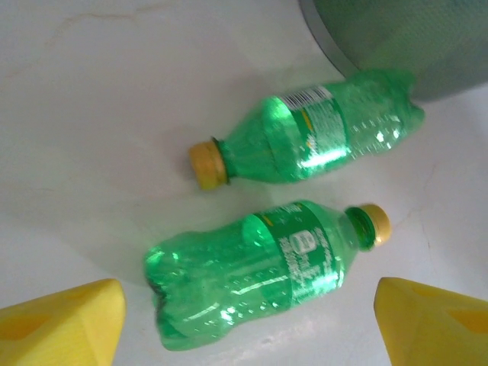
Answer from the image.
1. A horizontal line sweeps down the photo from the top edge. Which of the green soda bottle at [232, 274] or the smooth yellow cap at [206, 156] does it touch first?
The smooth yellow cap.
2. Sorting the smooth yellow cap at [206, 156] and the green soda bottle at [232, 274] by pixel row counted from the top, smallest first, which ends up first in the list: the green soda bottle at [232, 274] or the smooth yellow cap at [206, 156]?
The smooth yellow cap.
